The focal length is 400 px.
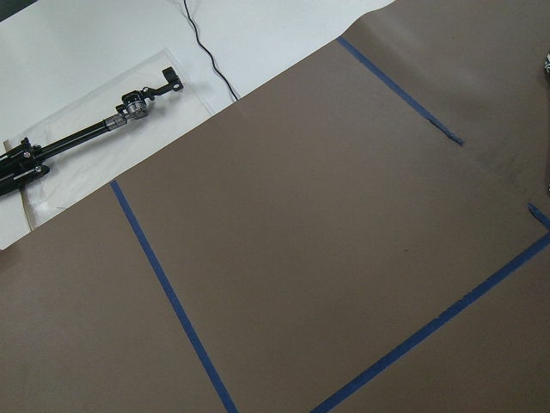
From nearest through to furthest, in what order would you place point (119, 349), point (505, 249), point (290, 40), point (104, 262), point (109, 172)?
point (505, 249), point (119, 349), point (104, 262), point (109, 172), point (290, 40)

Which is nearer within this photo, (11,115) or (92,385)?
(92,385)

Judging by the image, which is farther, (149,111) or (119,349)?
(149,111)

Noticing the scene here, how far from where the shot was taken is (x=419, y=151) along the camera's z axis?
51.2cm

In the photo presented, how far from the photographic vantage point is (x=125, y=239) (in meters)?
0.536

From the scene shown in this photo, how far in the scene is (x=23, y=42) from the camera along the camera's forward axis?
0.901 metres

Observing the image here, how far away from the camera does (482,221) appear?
0.462m

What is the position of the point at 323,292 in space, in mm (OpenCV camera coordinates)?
(55, 97, 461)

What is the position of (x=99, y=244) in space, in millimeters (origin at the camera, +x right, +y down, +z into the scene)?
(-238, 48, 539)

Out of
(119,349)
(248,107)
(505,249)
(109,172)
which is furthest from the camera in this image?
(109,172)

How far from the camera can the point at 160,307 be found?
48.8 cm

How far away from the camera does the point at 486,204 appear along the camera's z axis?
0.469m

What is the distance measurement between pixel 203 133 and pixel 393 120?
0.882 ft

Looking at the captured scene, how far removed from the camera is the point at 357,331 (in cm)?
43.8

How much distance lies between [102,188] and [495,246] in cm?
51.8

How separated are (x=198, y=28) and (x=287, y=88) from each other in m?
0.352

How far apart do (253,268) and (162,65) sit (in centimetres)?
51.3

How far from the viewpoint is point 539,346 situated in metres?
0.401

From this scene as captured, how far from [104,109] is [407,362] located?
27.05 inches

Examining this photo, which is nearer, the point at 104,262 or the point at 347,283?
the point at 347,283

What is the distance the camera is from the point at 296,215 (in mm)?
507

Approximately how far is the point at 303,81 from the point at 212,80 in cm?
24.0

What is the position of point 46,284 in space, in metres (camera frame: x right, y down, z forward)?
(-0.303, 0.100, 0.529)
